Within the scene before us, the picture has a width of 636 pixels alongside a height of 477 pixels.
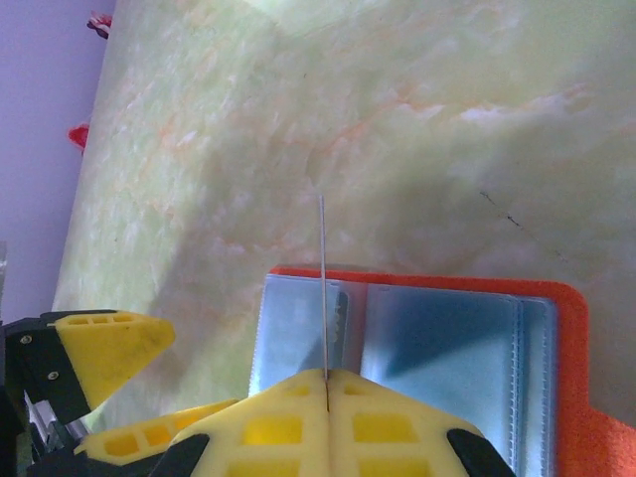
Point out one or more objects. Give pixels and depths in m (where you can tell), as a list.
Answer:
- card holder (586, 437): 0.102 m
- thin card (323, 288)

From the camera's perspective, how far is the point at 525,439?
0.329 feet

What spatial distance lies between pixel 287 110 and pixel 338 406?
184 mm

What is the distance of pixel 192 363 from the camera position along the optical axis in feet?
0.817

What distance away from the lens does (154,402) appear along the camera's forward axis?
0.903 ft

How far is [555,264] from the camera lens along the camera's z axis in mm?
118

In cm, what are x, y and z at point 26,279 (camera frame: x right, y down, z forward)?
(-43.1, 5.9, 56.0)

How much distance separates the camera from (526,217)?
12.5 centimetres

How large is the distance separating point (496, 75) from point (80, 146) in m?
0.631

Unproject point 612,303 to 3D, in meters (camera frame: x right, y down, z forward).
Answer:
(0.081, 0.018, 0.106)

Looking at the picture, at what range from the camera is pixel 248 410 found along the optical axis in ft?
0.235

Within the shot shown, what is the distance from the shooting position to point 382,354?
0.136 metres

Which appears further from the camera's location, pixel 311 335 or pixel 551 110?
pixel 311 335

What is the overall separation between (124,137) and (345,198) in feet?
1.083

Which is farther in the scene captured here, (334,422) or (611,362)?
(611,362)

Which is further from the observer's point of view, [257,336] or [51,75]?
[51,75]

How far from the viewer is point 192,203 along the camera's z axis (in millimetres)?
283

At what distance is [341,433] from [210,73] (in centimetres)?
29.7
